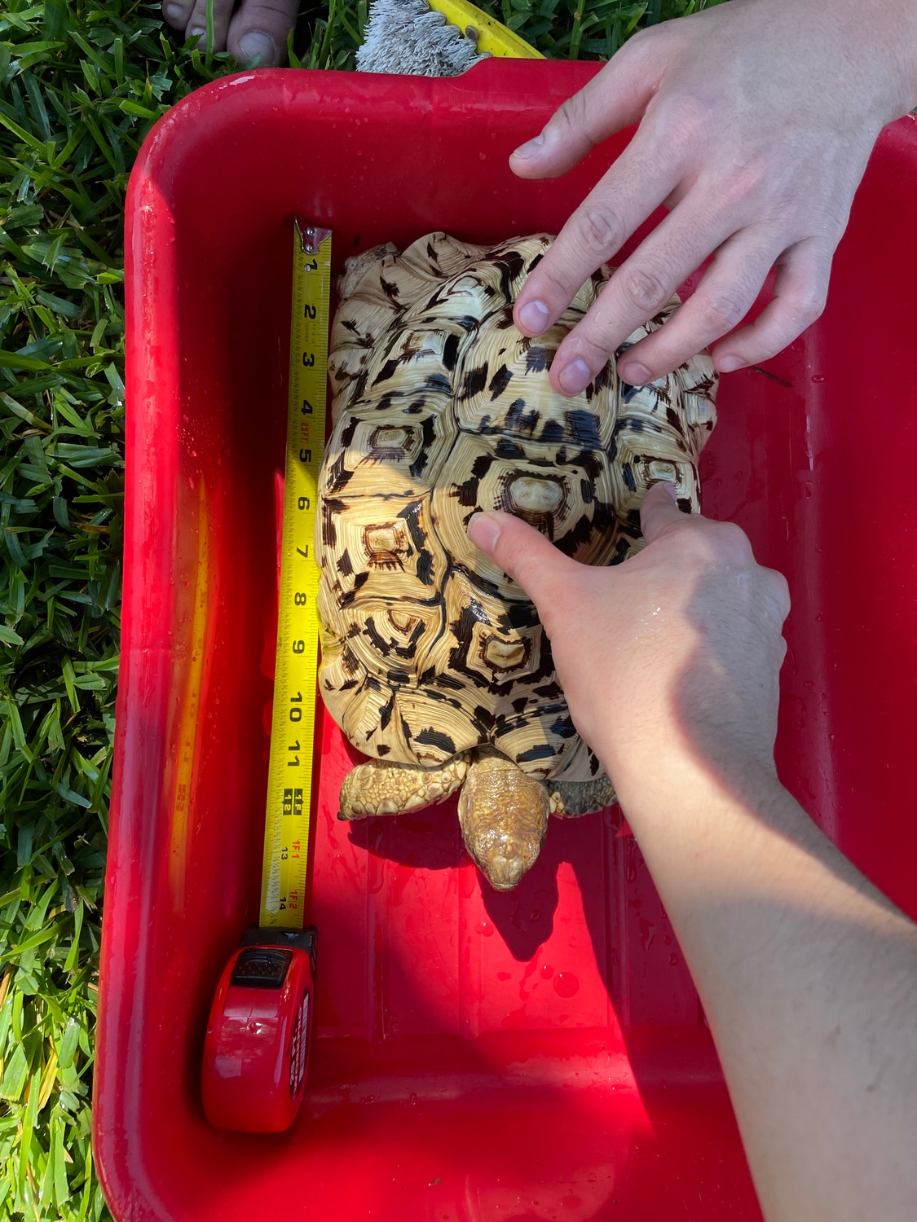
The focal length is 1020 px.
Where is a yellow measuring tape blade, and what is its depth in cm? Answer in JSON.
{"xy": [298, 591], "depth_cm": 55.8}
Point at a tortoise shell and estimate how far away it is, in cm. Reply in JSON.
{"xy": [452, 464], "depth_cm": 45.6}
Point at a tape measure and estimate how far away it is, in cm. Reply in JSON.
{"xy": [281, 943], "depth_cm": 51.0}
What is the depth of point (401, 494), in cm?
46.5
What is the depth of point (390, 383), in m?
0.486
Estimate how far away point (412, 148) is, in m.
0.508
